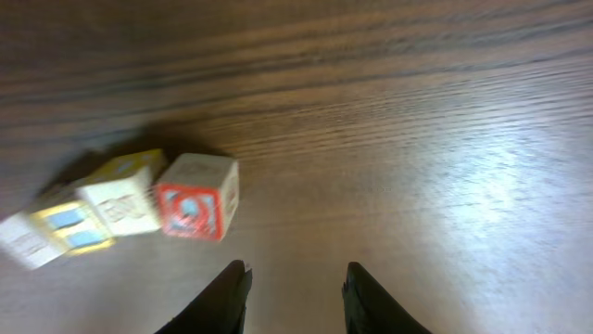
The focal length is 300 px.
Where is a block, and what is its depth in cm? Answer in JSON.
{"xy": [196, 186], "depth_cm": 13.5}
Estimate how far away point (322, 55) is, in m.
0.132
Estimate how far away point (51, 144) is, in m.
0.165
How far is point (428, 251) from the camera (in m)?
0.181
